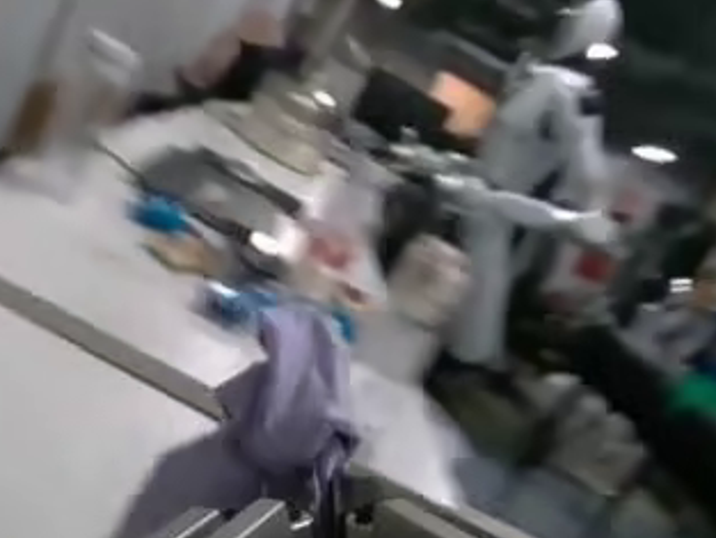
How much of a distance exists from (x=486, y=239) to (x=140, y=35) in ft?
8.140

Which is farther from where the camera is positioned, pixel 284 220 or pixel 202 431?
pixel 284 220

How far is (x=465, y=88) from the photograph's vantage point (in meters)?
6.597

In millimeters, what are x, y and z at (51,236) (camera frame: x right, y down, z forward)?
(-322, -34, 764)

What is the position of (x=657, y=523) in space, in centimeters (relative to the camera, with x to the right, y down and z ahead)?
(144.0, 123.2, 375.4)

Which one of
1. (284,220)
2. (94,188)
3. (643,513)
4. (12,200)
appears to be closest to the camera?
(12,200)

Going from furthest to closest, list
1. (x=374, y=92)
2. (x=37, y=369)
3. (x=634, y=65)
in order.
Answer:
1. (x=634, y=65)
2. (x=374, y=92)
3. (x=37, y=369)

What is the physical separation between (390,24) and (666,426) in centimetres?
479.8

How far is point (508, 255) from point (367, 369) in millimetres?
1674

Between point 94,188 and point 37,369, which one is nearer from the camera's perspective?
point 37,369

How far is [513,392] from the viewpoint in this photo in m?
4.215

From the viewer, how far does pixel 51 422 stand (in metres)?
0.478

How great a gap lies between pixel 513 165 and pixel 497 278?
1.086ft

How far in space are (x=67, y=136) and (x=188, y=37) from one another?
438.5cm

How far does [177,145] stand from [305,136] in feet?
2.136

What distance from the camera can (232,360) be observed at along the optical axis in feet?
2.411

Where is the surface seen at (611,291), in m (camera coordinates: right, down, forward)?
(1.760, 0.168, 5.497)

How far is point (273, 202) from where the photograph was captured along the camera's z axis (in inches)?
61.14

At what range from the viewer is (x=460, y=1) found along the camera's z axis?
653.9 centimetres

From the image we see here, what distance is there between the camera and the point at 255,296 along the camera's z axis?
0.889 metres

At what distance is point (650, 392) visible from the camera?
275.4 centimetres

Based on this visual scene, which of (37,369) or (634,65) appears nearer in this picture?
(37,369)

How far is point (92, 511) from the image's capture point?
425mm
